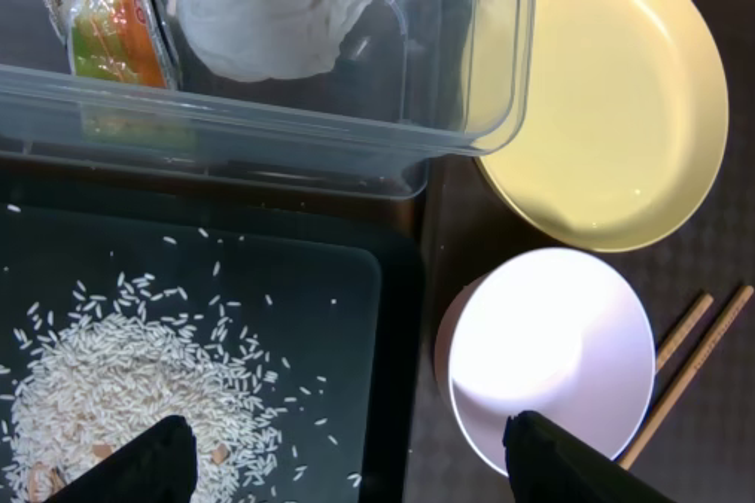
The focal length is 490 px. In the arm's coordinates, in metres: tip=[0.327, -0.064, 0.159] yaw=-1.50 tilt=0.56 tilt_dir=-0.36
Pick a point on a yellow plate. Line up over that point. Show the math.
Yellow plate: pixel (605, 168)
Where the gripper would land: (264, 345)
Gap right in the image ≈ 0.210 m
Gap up in the image ≈ 0.108 m
Image right, in the arm's axes = (cos(yaw), sin(yaw)) = (cos(-1.50), sin(-1.50)) = (0.071, -0.997)
Image up, in the arm's axes = (-sin(yaw), cos(yaw)) = (0.997, 0.071)
Move = gap right * image right + gap up * image up = 0.210 * (0.071, -0.997) + 0.108 * (0.997, 0.071) = (0.123, -0.202) m
Target = tip + move = (0.327, -0.064) + (0.123, -0.202) = (0.450, -0.266) m
Distance to move = sqrt(0.123^2 + (-0.202)^2) = 0.237 m
Already lined up (within 0.02 m)? 0.237 >= 0.02, so no
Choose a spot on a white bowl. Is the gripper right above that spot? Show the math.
White bowl: pixel (553, 340)
Where the gripper would land: (264, 345)
Gap right in the image ≈ 0.169 m
Gap up in the image ≈ 0.001 m
Image right, in the arm's axes = (cos(yaw), sin(yaw)) = (cos(-1.50), sin(-1.50)) = (0.071, -0.997)
Image up, in the arm's axes = (-sin(yaw), cos(yaw)) = (0.997, 0.071)
Move = gap right * image right + gap up * image up = 0.169 * (0.071, -0.997) + 0.001 * (0.997, 0.071) = (0.013, -0.168) m
Target = tip + move = (0.327, -0.064) + (0.013, -0.168) = (0.340, -0.232) m
Distance to move = sqrt(0.013^2 + (-0.168)^2) = 0.169 m
Lined up (within 0.02 m)? 0.169 >= 0.02, so no
